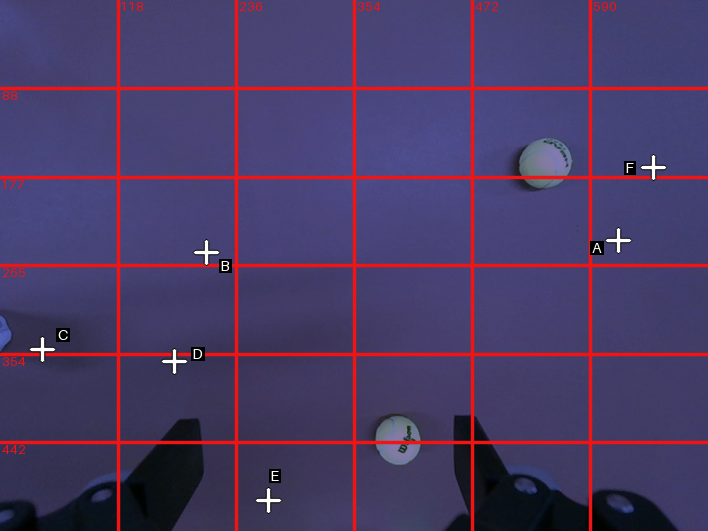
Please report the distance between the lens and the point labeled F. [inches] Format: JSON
{"result_in": 24.3}
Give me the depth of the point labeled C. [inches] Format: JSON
{"result_in": 26.2}
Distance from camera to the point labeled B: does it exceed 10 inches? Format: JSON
{"result": true}
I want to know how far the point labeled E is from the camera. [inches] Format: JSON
{"result_in": 27.7}
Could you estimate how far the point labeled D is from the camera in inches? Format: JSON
{"result_in": 26.3}
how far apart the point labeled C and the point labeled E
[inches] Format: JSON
{"result_in": 17.1}
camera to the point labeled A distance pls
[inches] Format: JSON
{"result_in": 24.9}
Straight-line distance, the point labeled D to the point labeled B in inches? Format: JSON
{"result_in": 7.1}
